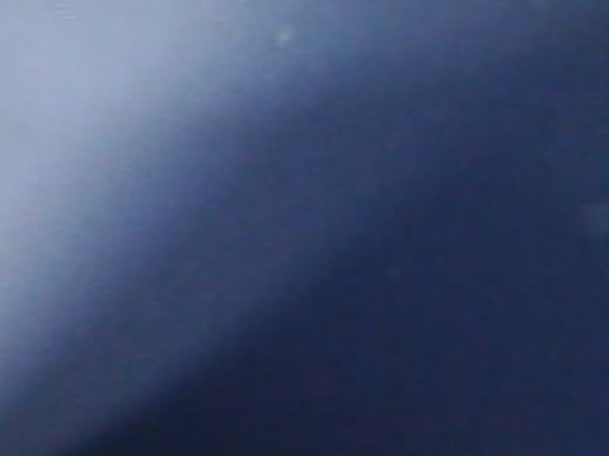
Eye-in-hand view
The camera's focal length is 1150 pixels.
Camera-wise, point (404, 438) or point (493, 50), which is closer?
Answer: point (493, 50)
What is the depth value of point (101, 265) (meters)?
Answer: 0.113 m
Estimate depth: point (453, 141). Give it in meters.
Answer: 0.103 m
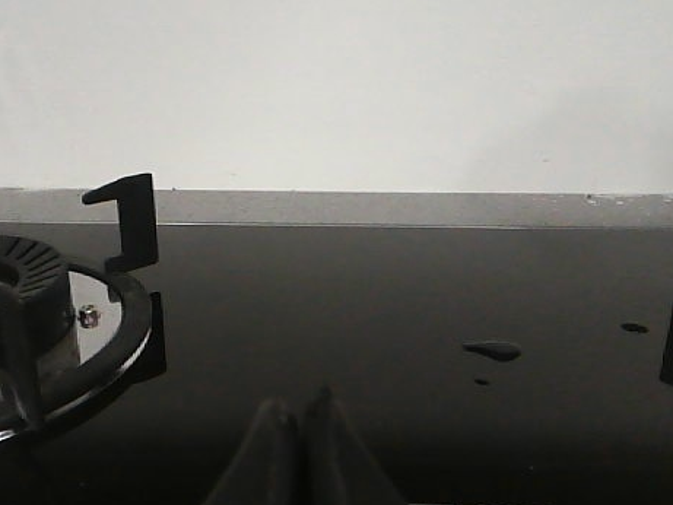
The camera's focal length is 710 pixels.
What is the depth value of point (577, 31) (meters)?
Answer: 0.525 m
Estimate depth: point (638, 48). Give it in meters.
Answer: 0.531 m
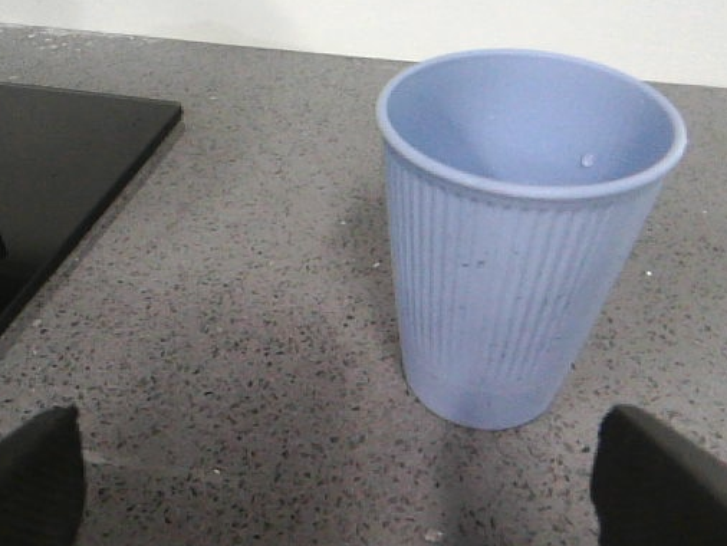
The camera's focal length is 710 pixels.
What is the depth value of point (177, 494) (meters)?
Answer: 0.223 m
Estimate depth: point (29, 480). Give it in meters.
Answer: 0.086 m
